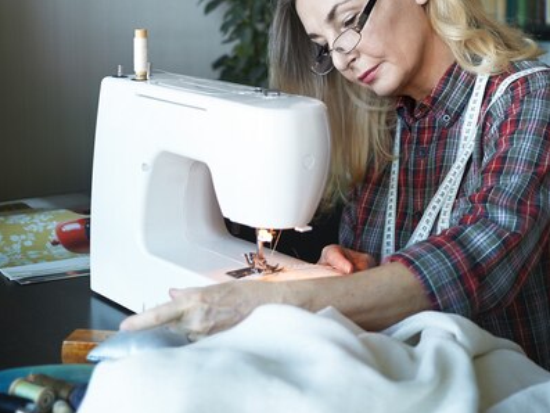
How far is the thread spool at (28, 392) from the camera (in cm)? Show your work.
Edges: (12, 381), (53, 403)
Real size ≈ 4.6 cm
Size in pixels = √((53 − 12)² + (403 − 381)²) = 47 px
Focal length ≈ 1060 px
Distance = focal length × real size ÷ size in pixels = 1060 × 4.6 ÷ 47 = 103.7 cm
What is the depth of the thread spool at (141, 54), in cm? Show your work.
Edges: (140, 28), (141, 80)
Real size ≈ 8.0 cm
Size in pixels = √((141 − 140)² + (80 − 28)²) = 52 px
Distance = focal length × real size ÷ size in pixels = 1060 × 8.0 ÷ 52 = 163.1 cm
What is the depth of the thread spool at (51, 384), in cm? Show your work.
Edges: (27, 375), (71, 393)
Real size ≈ 4.8 cm
Size in pixels = √((71 − 27)² + (393 − 375)²) = 48 px
Distance = focal length × real size ÷ size in pixels = 1060 × 4.8 ÷ 48 = 106.0 cm
